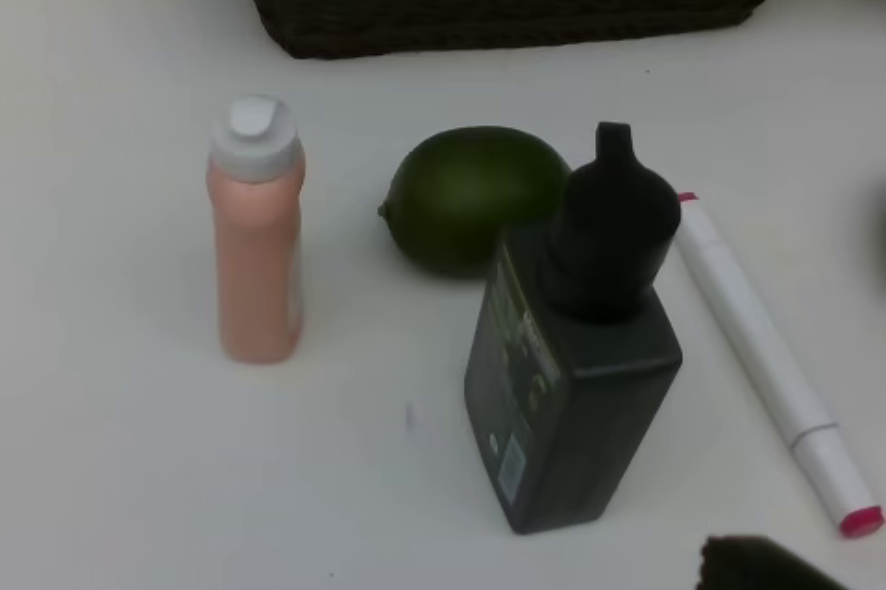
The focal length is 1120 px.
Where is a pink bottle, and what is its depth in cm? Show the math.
Position in the image: (258, 254)
Endpoints: (213, 230), (300, 230)
Size in pixels = 300 - 213 = 87 px
True size ≈ 3.0 cm
Distance = focal length * true size / size in pixels = 1120 * 3.0 / 87 = 38.6 cm
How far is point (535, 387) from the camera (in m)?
0.333
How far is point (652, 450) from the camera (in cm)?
41.7
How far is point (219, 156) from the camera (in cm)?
35.7
